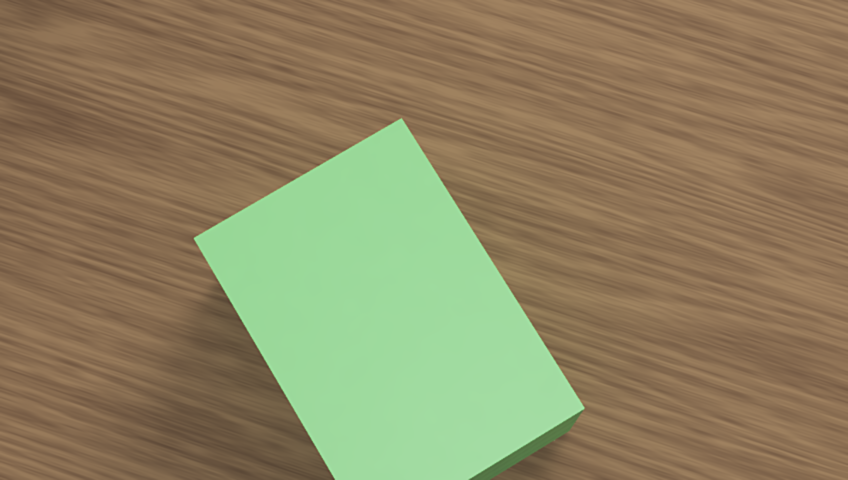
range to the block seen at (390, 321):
33.1 centimeters.
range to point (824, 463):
36.2 centimeters.
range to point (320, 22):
38.8 centimeters.
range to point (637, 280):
37.2 centimeters.
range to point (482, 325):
33.0 centimeters.
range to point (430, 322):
33.1 centimeters.
